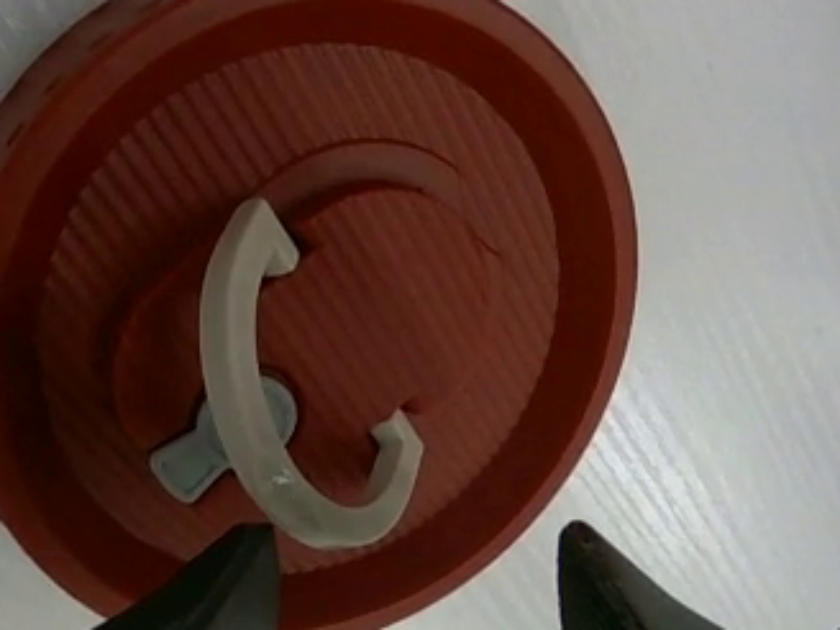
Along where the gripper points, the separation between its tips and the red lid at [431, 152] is 5.0 cm.
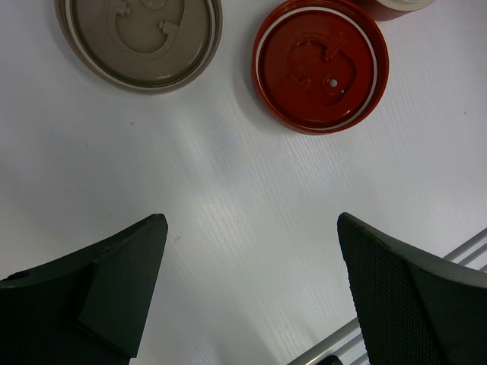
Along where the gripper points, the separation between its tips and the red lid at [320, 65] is 16.5 cm.
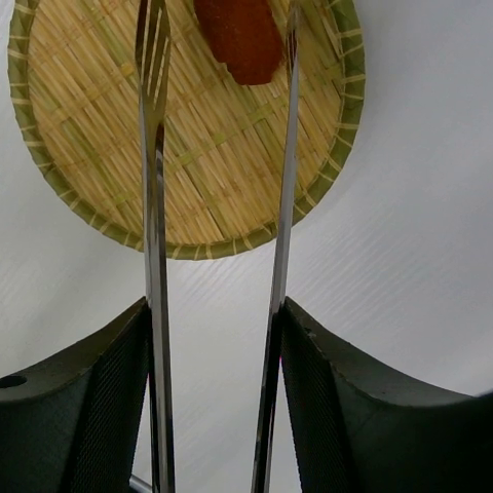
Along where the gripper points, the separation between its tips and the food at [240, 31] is 11.6 cm.
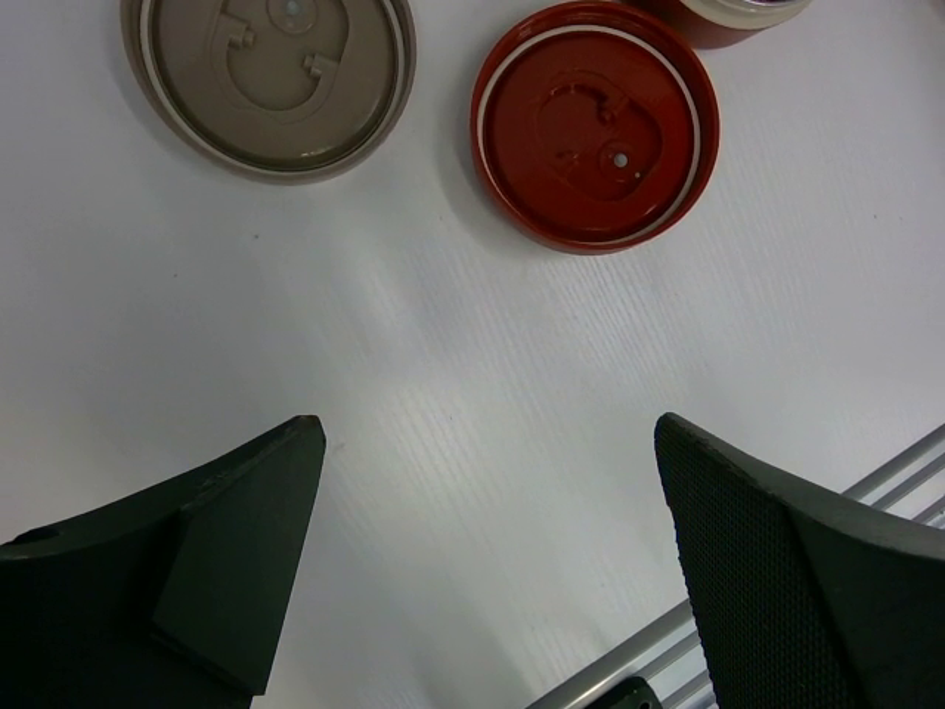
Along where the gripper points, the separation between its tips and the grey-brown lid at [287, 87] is 16.9 cm.
